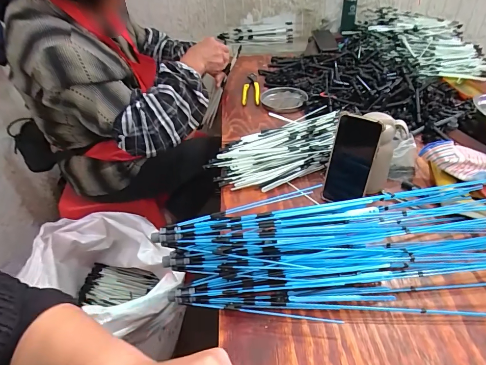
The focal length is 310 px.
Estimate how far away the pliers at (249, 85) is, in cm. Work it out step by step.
Opposite edges: (248, 75), (246, 105)
True size parallel to the image plane: about 9.0 cm
Size in pixels = sqrt((248 - 246)^2 + (105 - 75)^2) = 30 px
Distance = focal length * true size / size in pixels = 310 * 9.0 / 30 = 93.0 cm
